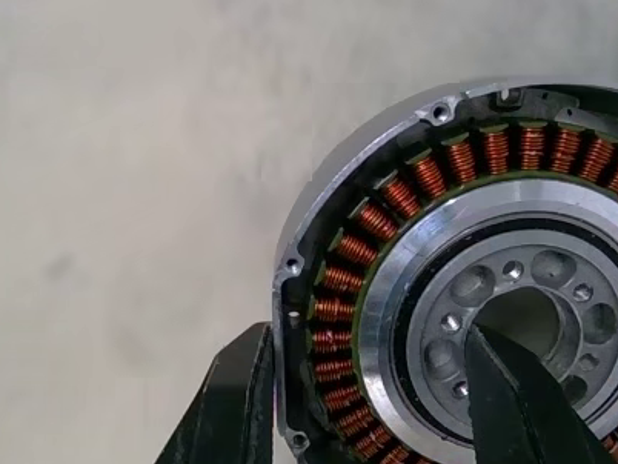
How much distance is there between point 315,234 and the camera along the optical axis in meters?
0.10

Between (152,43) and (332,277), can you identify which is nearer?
(332,277)

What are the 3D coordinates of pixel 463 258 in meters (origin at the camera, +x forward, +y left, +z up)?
(0.095, -0.024, -0.004)

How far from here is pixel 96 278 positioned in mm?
142

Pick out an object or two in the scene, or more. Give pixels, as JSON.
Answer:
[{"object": "motor housing", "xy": [514, 334]}]

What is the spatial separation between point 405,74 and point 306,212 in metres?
0.07

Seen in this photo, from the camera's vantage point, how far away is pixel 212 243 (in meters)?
0.14

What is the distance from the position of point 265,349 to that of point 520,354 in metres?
0.04

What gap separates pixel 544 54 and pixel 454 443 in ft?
0.31

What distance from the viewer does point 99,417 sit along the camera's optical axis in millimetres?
139

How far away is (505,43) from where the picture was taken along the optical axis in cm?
14.7

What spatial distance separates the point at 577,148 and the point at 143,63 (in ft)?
0.33

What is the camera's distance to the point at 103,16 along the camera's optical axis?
0.491 feet

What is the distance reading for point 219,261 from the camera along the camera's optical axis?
142 millimetres

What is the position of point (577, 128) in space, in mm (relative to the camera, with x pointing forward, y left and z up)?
(97, -43, 16)

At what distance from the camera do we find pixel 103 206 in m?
0.14

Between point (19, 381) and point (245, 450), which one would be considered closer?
point (245, 450)

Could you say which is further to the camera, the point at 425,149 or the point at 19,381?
the point at 19,381
